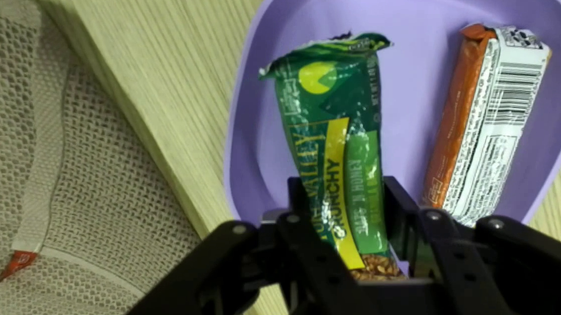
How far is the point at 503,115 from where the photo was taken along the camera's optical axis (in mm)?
194

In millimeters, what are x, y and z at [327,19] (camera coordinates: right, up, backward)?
(26, 77, -205)

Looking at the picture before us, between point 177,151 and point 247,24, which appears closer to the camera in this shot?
point 247,24

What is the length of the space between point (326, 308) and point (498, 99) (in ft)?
0.539

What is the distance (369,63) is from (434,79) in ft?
0.354

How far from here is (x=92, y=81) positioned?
0.206 meters

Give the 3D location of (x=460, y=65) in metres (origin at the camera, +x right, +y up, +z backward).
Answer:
(0.097, 0.050, -0.199)

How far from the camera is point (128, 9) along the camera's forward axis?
205mm

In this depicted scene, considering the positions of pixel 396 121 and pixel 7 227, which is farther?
pixel 7 227

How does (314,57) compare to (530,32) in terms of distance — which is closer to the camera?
(314,57)

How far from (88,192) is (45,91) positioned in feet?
0.225

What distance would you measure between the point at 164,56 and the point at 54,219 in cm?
13.5

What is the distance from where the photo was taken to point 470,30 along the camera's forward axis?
7.66 inches

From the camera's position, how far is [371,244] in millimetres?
154

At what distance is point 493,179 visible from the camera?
0.208m

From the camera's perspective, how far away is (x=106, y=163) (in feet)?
0.720

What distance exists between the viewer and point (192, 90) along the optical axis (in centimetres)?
22.1

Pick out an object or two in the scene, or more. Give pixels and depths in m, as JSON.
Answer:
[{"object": "white-and-orange bar", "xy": [497, 121], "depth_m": 0.194}, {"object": "purple plate", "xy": [412, 95], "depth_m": 0.220}, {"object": "green granola bar", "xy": [336, 130], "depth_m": 0.137}]
